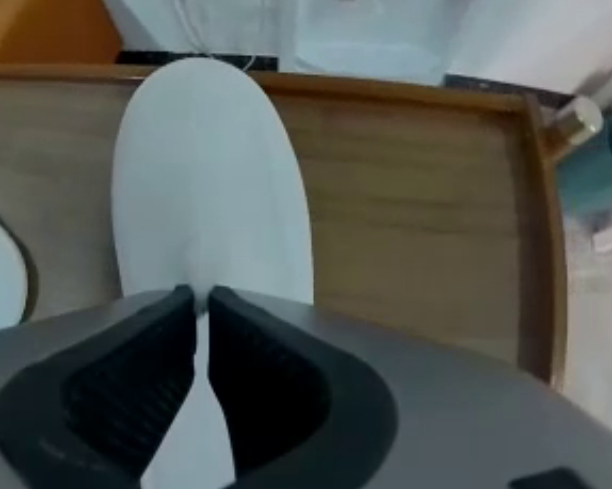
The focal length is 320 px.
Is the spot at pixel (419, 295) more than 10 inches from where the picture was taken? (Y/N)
N
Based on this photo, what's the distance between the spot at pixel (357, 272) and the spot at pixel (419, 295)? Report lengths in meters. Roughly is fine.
~0.04 meters
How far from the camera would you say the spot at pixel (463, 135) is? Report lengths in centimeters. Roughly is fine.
~21 centimeters
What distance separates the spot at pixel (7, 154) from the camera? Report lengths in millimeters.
~183 millimeters
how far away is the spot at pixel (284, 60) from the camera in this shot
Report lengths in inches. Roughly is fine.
~19 inches
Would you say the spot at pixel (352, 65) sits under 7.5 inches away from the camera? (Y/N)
N
